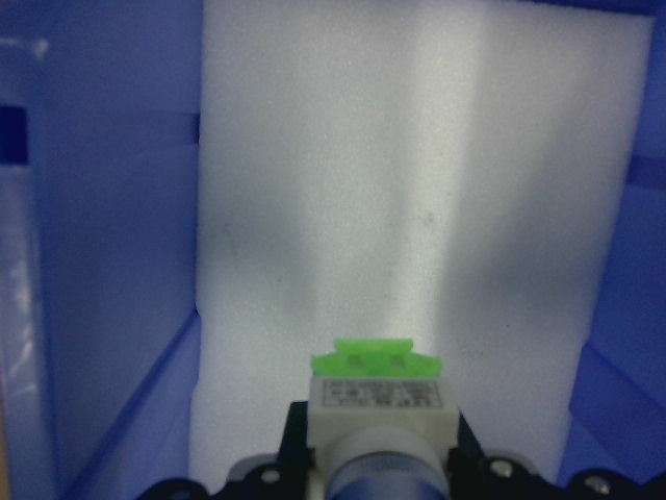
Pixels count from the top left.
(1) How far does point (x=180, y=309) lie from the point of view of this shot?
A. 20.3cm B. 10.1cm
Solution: A. 20.3cm
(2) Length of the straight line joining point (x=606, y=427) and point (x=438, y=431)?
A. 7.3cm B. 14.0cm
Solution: B. 14.0cm
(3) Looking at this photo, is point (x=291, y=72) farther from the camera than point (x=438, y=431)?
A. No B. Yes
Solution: B. Yes
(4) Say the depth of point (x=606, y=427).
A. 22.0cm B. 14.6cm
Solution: A. 22.0cm
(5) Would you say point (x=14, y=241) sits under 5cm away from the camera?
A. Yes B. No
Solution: B. No
